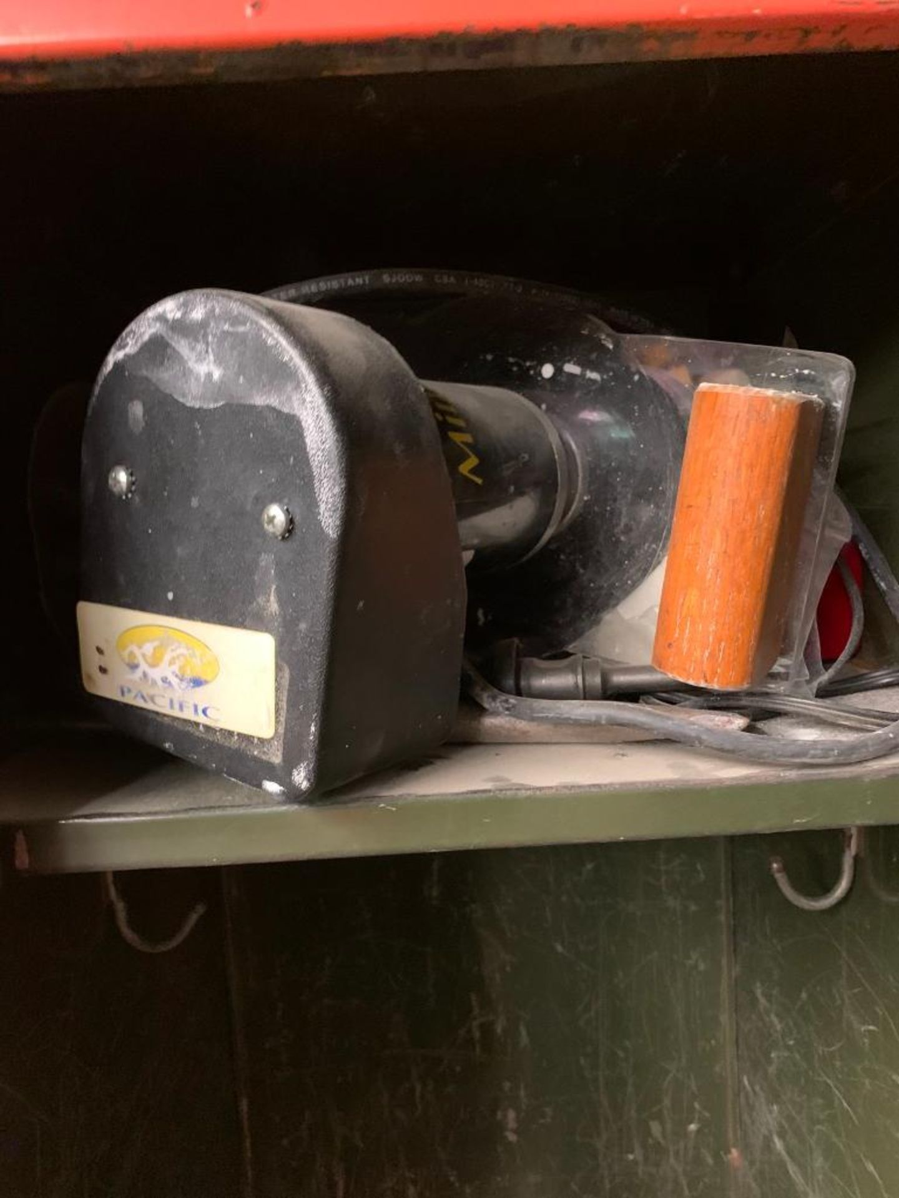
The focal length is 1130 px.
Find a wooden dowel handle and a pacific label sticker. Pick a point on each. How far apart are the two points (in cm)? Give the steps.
Wooden dowel handle: pixel (736, 535), depth ~ 42.2 cm
Pacific label sticker: pixel (179, 667), depth ~ 38.8 cm
Gap in the image plane ~ 20.6 cm
Depth gap = 42.2 - 38.8 = 3.4 cm
Total distance = sqrt(gap in the image plane**2 + depth gap**2) = sqrt(20.6**2 + 3.4**2) = 20.9 cm
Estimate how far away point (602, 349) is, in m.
0.539
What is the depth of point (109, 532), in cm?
39.9
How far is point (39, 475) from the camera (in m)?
0.453
